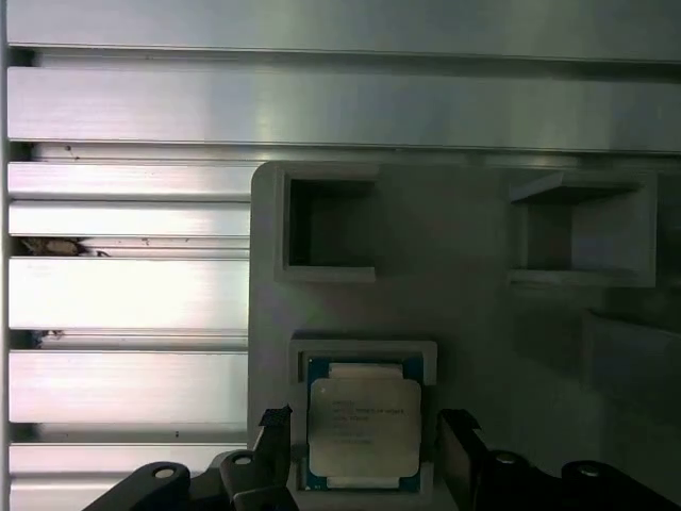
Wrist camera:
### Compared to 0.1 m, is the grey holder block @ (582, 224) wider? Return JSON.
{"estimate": false}

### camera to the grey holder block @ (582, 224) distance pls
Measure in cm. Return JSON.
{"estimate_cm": 16.8}

